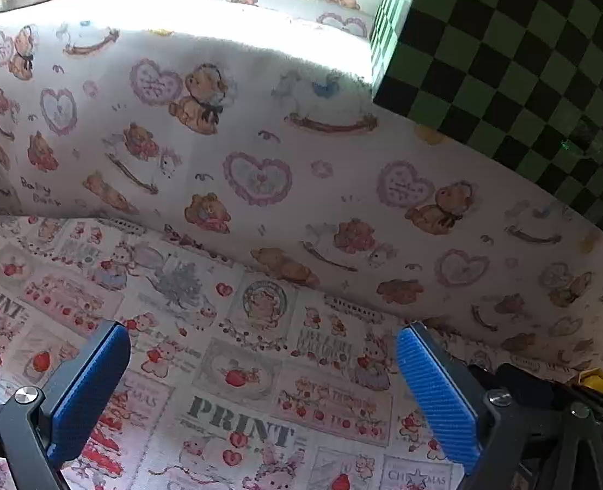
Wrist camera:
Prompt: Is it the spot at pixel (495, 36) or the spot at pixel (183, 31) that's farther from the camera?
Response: the spot at pixel (183, 31)

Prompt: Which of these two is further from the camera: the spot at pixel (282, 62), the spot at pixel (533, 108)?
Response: the spot at pixel (282, 62)

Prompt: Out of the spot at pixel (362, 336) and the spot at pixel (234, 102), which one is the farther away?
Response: the spot at pixel (362, 336)

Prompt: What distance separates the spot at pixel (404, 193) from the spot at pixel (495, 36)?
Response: 0.090 m

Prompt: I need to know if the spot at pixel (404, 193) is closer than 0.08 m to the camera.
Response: no

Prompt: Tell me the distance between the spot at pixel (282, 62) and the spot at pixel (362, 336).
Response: 0.168 m

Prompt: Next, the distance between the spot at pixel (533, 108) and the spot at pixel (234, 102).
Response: 0.129 m

